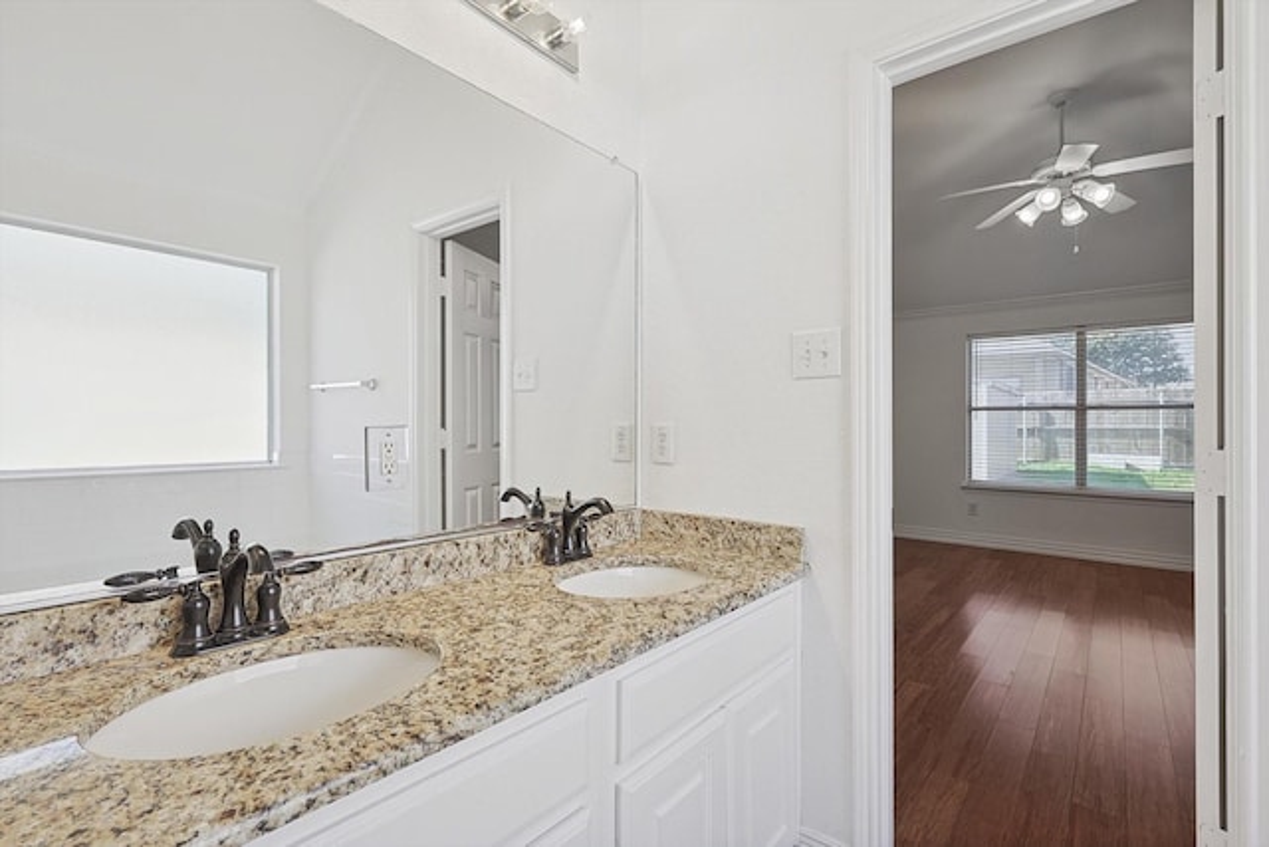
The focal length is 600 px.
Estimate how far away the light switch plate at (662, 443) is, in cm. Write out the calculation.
Endpoints: (663, 422), (662, 465)
Physical size ≈ 13.6 cm
Apparent size = √((663 - 662)² + (465 - 422)²) = 43 px
Depth = focal length · physical size / apparent size = 600 · 13.6 / 43 = 189.8 cm
